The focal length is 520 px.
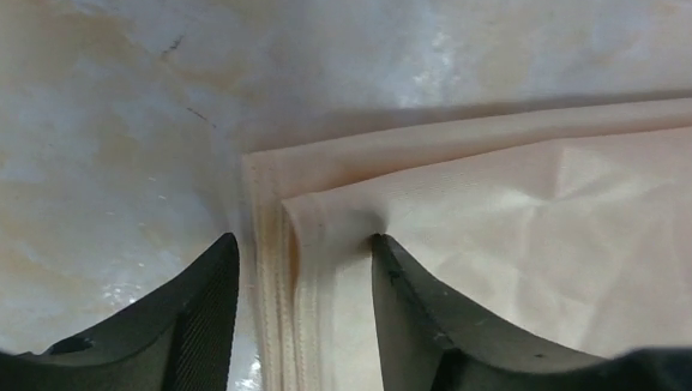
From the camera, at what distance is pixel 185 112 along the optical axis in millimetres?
129

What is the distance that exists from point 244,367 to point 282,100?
100mm

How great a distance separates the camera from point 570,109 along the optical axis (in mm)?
152

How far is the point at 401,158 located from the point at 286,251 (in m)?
0.044

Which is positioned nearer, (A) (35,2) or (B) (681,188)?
(A) (35,2)

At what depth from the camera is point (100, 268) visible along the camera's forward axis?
0.148m

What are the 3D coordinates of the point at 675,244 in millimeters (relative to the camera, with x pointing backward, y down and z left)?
(-184, 16, -112)

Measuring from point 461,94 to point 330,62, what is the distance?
1.50 inches

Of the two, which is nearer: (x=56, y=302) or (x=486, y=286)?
(x=56, y=302)

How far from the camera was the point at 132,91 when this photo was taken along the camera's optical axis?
123 millimetres

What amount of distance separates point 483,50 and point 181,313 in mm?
101

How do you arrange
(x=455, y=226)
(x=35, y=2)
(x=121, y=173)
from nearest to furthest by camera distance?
(x=35, y=2) → (x=121, y=173) → (x=455, y=226)

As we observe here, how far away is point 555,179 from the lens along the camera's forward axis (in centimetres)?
15.8

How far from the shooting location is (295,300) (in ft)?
0.540

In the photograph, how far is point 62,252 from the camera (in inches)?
5.62

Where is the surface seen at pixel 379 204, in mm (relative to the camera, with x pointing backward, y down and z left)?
(-152, 3, -9)

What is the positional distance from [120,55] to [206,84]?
0.070ft

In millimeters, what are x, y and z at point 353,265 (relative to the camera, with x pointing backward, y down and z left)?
(-163, 22, -2)

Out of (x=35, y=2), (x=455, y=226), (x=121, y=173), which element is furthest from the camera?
(x=455, y=226)

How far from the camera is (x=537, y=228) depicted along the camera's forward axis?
0.168 metres

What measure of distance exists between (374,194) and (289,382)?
0.262 feet

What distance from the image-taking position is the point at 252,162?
141 millimetres

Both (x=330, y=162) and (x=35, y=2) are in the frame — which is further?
(x=330, y=162)
